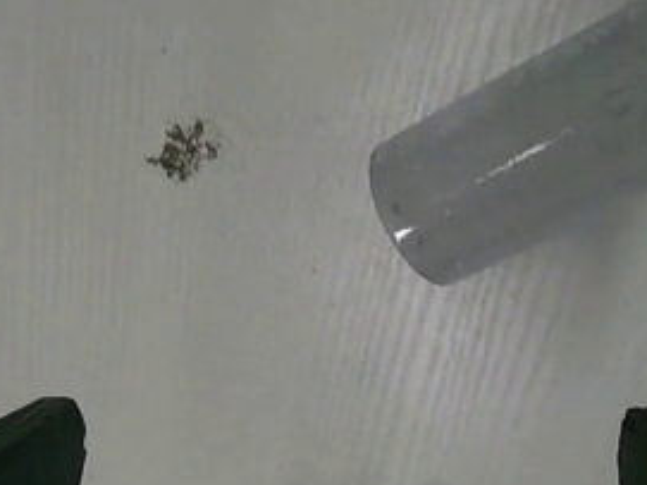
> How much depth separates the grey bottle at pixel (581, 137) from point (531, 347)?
0.046 m
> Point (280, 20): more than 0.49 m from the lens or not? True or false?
False
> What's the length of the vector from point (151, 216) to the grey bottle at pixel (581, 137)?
0.129 m
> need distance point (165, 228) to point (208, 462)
0.071 m
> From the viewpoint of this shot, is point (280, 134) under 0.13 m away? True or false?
False
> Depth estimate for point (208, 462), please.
0.275 m
